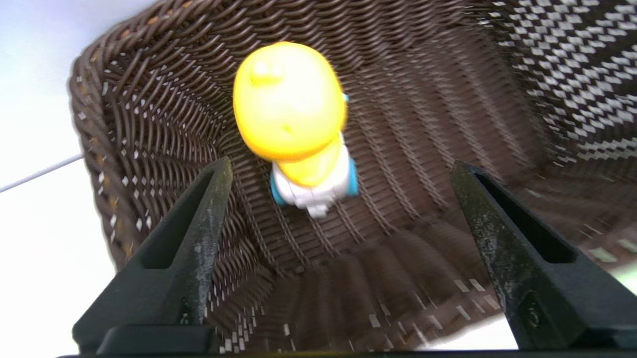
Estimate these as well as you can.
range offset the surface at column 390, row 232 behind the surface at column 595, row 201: 69 mm
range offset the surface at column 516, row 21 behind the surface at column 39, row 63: 39 mm
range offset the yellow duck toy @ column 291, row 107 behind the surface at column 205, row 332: 59 mm
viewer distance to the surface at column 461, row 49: 246 mm
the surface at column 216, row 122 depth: 246 mm
